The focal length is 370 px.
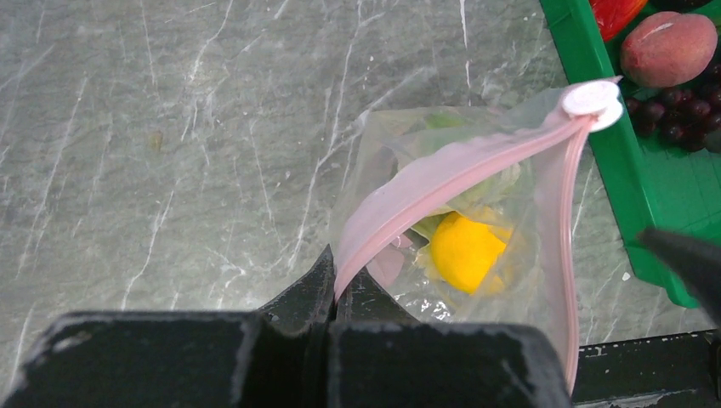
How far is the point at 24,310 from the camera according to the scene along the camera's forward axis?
338 mm

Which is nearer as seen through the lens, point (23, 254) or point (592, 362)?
point (23, 254)

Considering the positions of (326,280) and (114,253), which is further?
(114,253)

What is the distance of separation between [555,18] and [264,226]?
363 millimetres

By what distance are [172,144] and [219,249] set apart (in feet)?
0.361

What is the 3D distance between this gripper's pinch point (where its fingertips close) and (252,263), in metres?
0.238

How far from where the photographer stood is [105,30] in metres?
0.340

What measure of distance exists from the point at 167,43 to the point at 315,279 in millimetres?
346

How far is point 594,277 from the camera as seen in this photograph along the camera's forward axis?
0.404m

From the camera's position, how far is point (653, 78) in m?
0.357

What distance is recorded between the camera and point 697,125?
0.372 metres

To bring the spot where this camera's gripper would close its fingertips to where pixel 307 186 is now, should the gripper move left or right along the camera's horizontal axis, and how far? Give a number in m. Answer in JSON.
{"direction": "left", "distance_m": 0.046}

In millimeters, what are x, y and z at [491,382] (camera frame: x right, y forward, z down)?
(11, 30, 15)

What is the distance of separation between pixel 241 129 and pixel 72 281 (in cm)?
21.5

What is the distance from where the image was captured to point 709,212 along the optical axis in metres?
0.417

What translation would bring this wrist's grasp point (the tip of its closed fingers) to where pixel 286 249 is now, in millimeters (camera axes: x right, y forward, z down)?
(-66, 216, 25)

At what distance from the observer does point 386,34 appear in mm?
371

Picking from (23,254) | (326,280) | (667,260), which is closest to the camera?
(326,280)

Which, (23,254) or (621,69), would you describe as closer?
(23,254)

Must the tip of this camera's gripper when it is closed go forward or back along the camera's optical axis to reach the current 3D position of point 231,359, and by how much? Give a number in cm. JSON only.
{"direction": "back", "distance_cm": 11.8}

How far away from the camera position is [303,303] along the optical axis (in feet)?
0.280

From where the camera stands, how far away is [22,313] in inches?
13.31

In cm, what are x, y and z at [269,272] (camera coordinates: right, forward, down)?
(-8.9, 36.4, 6.6)

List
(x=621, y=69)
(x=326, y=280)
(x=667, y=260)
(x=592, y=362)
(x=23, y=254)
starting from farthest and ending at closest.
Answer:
(x=592, y=362) > (x=621, y=69) > (x=23, y=254) > (x=667, y=260) > (x=326, y=280)

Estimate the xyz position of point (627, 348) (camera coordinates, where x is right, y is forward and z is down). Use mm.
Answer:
(302, 410, 161)

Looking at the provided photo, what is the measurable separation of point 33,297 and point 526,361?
0.449 metres

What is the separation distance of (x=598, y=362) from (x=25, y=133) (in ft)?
2.058
